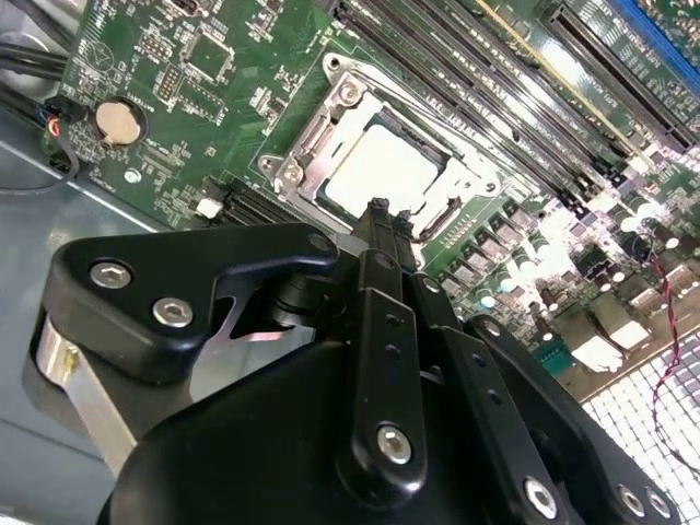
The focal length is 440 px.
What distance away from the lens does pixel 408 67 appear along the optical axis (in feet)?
0.600

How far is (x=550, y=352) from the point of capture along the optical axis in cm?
26.1

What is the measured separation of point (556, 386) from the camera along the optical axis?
0.337 feet

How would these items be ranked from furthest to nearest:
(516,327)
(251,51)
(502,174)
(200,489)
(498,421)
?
1. (516,327)
2. (502,174)
3. (251,51)
4. (498,421)
5. (200,489)

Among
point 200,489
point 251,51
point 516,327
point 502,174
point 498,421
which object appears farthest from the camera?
point 516,327

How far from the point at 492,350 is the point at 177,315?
0.248ft

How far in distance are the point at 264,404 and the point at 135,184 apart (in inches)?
7.49

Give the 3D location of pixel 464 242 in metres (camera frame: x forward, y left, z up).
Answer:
(0.229, -0.061, 0.010)

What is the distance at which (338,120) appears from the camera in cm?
19.4

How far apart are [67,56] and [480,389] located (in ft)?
0.762

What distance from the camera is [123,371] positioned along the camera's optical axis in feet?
0.229

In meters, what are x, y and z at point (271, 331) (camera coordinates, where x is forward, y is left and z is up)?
(0.108, 0.019, -0.018)

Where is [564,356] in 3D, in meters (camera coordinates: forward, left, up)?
(0.257, -0.129, -0.057)

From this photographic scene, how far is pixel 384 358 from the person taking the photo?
79mm

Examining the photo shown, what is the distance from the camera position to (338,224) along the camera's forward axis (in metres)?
0.224

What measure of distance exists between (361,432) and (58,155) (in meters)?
0.216

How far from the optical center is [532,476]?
0.067 metres

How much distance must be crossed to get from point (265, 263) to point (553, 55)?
0.159m

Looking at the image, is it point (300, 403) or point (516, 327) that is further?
point (516, 327)

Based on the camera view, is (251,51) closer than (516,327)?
Yes

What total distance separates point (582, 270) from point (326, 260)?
175 mm

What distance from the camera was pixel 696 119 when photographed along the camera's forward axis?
19.1 centimetres

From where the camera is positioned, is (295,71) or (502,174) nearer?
(295,71)
